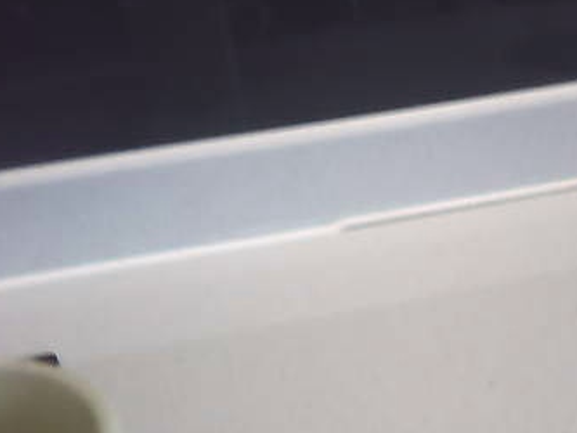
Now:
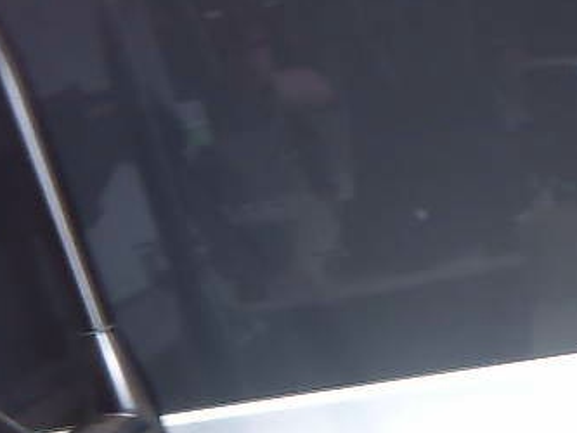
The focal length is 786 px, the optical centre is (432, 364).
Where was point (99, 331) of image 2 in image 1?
out of view
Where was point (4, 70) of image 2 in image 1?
out of view
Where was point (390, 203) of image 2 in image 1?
out of view
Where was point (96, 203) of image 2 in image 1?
out of view
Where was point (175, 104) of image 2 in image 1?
out of view
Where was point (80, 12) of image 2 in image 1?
out of view
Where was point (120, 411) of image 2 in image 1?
out of view
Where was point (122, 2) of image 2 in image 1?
out of view
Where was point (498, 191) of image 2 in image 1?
out of view
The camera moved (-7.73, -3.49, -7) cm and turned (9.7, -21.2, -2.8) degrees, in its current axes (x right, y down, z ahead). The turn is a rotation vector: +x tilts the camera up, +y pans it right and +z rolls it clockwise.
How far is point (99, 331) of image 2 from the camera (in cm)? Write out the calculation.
Match in image 1: out of view, so can't triangulate
Estimated depth ≈ 50.7 cm
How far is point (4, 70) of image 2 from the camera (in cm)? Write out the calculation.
Match in image 1: out of view, so can't triangulate
Estimated depth ≈ 45.8 cm
